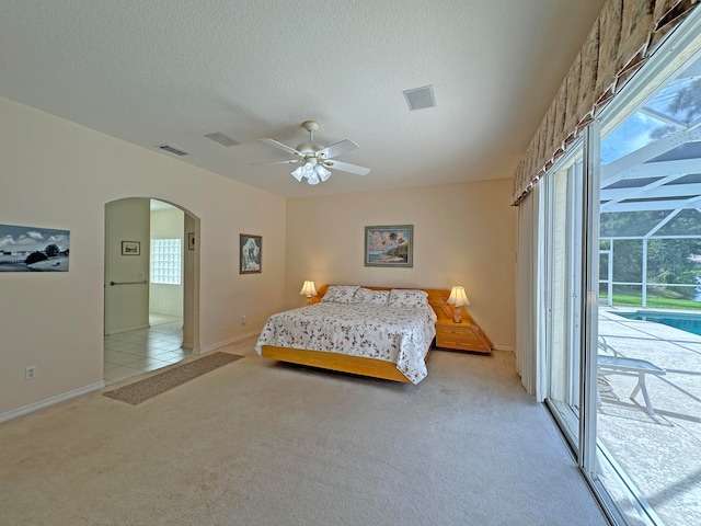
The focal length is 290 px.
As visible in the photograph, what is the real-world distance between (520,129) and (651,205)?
1.63 metres

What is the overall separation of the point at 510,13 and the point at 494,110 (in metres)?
1.07

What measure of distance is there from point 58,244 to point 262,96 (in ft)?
8.20

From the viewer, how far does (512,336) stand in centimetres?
464

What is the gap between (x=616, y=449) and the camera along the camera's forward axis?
6.70ft

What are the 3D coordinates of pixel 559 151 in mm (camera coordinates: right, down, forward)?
(1525, -813, 2123)

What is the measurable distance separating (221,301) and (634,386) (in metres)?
5.06

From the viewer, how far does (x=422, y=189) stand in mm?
5219

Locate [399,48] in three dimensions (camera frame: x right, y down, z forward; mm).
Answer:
(316, -1386, 1881)

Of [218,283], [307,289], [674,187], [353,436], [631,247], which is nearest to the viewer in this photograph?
[674,187]

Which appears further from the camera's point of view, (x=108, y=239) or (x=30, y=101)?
(x=108, y=239)

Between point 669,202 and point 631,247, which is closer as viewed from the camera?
point 669,202

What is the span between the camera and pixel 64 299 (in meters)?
2.92

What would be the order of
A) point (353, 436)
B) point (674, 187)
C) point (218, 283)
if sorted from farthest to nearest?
1. point (218, 283)
2. point (353, 436)
3. point (674, 187)

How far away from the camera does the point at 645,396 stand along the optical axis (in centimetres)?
221

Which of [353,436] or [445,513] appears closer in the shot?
[445,513]

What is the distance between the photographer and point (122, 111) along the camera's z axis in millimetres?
2697

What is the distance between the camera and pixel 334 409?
277 cm

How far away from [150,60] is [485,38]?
223 cm

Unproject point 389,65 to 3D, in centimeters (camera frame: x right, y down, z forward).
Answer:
(27, -139, 204)

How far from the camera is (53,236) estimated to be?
282 cm

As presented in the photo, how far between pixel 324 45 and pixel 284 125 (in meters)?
1.16

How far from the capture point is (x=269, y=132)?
3.05 m
